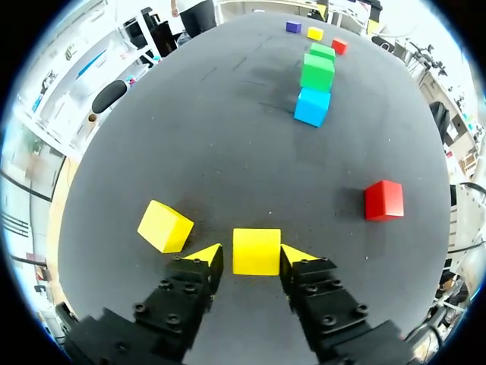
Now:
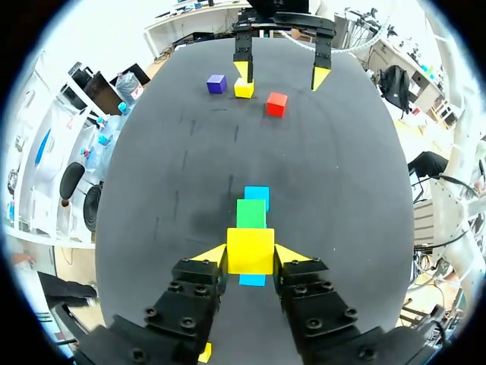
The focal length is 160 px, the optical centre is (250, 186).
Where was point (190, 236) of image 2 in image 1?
[246, 79]
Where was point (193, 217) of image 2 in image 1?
[255, 70]
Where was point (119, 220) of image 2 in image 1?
[168, 73]
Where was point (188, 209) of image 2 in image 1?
[252, 66]
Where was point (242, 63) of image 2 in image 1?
[322, 7]
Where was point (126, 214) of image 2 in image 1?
[179, 68]
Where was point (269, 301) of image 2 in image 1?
[322, 160]
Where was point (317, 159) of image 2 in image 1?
[369, 82]
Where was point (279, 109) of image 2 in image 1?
[341, 47]
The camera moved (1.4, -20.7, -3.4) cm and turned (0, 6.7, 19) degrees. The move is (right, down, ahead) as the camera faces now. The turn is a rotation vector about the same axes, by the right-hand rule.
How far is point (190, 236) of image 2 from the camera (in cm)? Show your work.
Match in image 1: (246, 79)
Lens distortion: too large to triangulate
Depth ≈ 21.4 cm
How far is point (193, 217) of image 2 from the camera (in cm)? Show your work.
Match in image 1: (255, 70)
Lens distortion: too large to triangulate
Depth ≈ 22.2 cm
